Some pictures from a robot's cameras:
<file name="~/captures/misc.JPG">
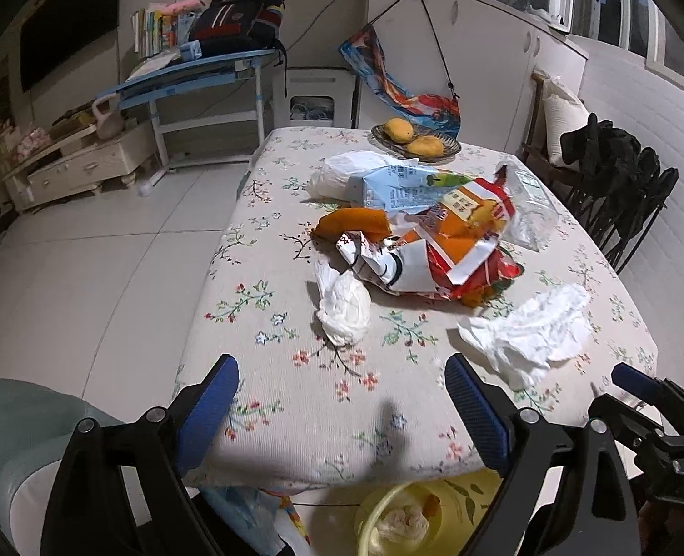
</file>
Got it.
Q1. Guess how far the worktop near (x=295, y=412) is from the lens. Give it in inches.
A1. approx. 5.6 in

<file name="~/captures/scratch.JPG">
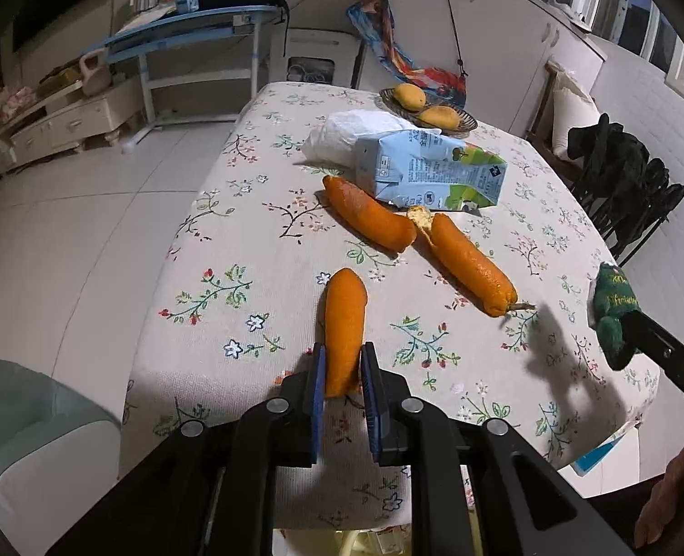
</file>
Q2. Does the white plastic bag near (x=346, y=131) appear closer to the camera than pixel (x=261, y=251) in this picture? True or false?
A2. false

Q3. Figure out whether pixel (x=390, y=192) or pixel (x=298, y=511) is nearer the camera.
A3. pixel (x=298, y=511)

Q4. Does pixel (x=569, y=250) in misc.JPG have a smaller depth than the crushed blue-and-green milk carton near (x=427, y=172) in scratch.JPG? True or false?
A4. false

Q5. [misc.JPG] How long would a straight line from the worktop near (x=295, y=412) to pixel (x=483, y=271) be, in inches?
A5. approx. 6.1 in

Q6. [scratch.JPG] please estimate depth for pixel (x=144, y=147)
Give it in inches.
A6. approx. 37.6 in

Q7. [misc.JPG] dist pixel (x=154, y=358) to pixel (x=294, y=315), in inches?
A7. approx. 24.9 in

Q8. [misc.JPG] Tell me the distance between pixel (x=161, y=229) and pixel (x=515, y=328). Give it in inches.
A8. approx. 45.3 in

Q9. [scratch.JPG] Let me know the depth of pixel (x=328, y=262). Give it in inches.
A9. approx. 6.6 in

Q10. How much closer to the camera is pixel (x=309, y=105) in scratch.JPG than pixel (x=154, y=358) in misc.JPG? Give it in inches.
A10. 11.1 in

